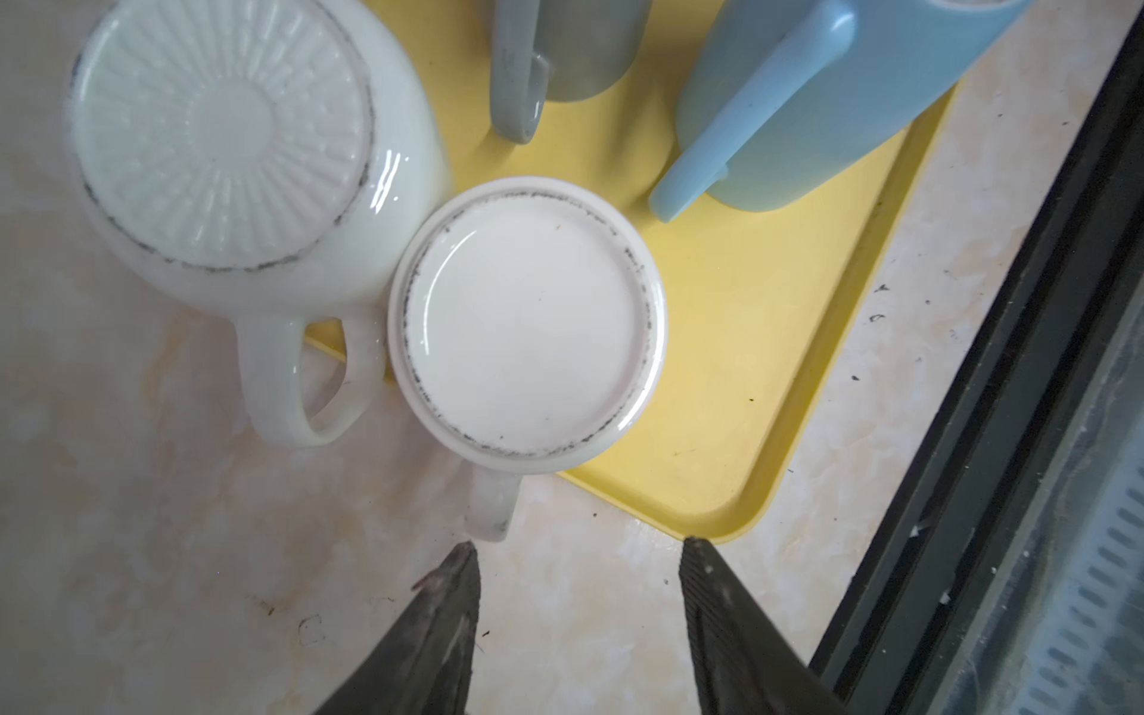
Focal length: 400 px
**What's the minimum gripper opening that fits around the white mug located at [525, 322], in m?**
It's about 0.081 meters across.

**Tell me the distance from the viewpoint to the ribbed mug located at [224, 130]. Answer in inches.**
Its depth is about 4.0 inches.

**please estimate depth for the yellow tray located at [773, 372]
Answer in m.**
0.199 meters or so.

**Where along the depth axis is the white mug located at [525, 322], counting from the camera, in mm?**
It's 114 millimeters away.

